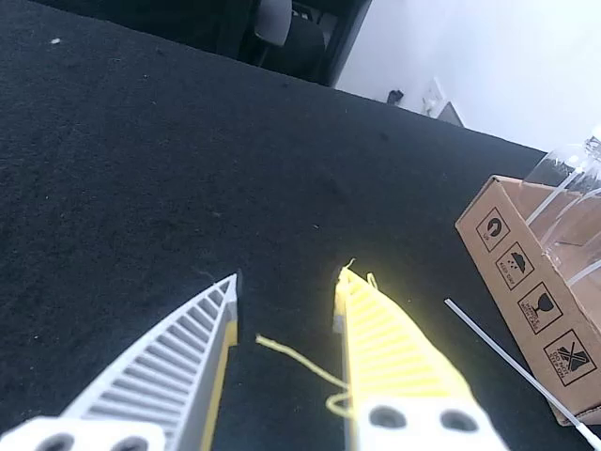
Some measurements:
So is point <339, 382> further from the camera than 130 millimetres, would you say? yes
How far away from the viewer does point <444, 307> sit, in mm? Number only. 275
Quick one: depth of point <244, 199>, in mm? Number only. 291
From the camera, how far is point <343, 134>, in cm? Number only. 39.3
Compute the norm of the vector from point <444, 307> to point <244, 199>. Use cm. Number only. 14.9
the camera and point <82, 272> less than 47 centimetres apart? yes
